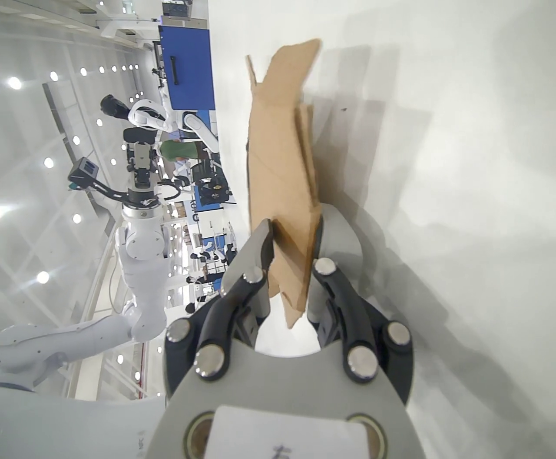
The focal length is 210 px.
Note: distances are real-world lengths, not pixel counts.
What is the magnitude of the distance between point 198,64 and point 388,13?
141.6 cm

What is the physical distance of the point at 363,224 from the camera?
0.107m

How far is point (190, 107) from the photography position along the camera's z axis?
122.8 cm

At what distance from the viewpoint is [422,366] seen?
88 millimetres

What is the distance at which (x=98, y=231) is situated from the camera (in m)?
4.726

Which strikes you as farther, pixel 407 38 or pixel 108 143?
pixel 108 143

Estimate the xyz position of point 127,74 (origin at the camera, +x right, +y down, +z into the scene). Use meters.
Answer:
(-4.409, -3.986, 5.345)

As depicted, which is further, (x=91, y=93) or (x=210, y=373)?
(x=91, y=93)

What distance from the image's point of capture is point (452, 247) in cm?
7.1

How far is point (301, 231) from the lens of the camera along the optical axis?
0.347 feet

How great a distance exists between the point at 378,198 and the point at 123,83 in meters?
7.854

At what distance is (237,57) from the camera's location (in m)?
0.282

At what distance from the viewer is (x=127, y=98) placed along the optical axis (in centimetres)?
546.7

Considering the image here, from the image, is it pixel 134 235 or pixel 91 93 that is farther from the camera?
pixel 91 93

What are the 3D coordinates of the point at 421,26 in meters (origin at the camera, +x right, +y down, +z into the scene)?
(0.046, -0.066, 0.068)

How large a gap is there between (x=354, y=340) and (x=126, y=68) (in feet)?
26.161

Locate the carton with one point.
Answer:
[279,173]

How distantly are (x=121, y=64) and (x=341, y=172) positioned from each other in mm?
7883
